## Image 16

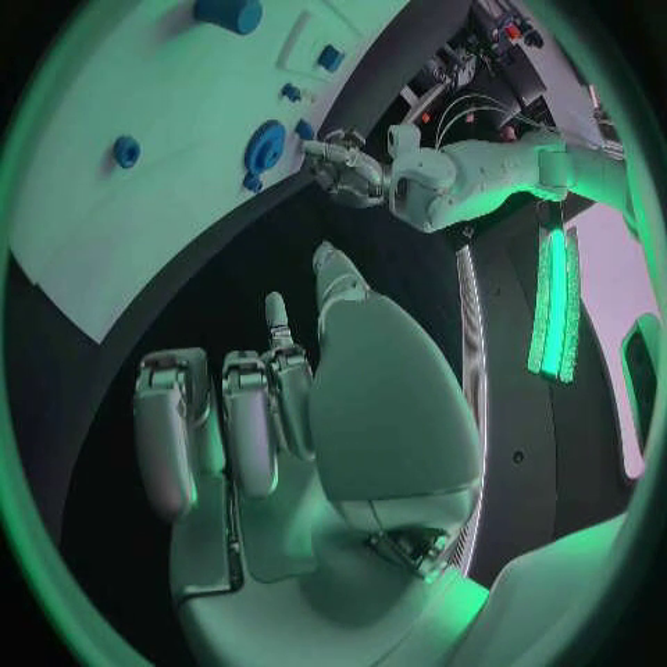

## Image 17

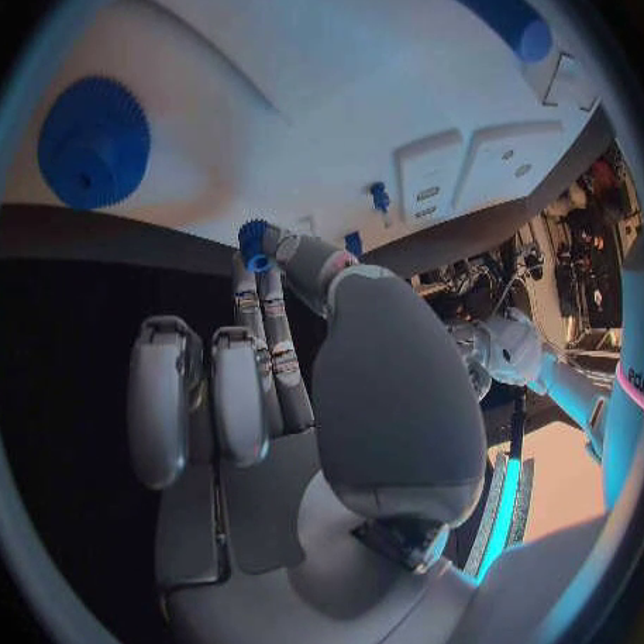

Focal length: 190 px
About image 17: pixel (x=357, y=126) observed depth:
8.3 centimeters.
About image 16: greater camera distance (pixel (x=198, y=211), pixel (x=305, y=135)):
Pixel (x=305, y=135).
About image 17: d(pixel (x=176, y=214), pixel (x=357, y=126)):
12.8 centimeters.
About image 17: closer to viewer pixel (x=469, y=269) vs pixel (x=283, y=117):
Pixel (x=283, y=117).
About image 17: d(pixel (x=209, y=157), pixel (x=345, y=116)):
7.5 centimeters.
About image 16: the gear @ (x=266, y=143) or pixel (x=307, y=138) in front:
The gear @ (x=266, y=143).
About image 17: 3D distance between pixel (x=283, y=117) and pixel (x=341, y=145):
4.0 centimeters.
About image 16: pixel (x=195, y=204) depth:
15.2 centimeters.
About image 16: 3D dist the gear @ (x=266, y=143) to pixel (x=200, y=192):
8.7 centimeters.
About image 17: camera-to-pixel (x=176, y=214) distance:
10.3 centimeters.
